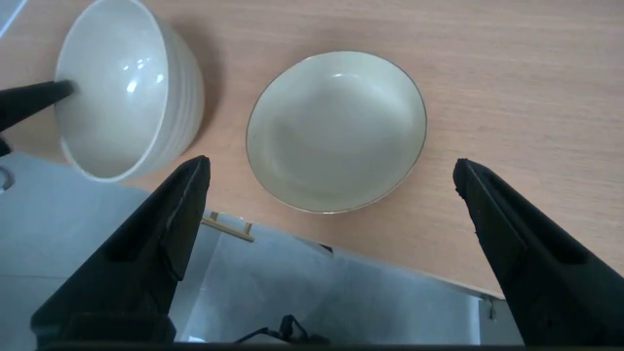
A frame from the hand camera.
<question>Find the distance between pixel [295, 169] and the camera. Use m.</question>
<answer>0.25m</answer>
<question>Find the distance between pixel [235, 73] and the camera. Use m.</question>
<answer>0.29m</answer>
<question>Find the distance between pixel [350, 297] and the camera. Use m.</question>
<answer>0.93m</answer>
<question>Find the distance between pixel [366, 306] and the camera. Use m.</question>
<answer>0.91m</answer>
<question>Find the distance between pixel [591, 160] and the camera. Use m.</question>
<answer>0.19m</answer>
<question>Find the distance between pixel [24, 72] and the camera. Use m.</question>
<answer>0.37m</answer>
